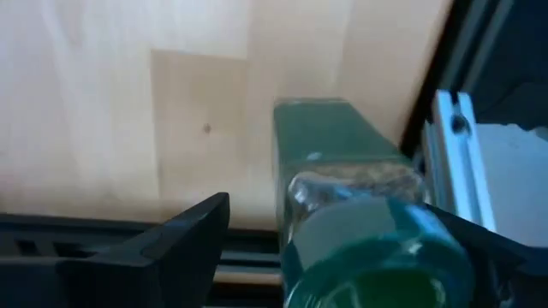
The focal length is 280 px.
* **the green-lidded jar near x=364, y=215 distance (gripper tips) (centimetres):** 5.3
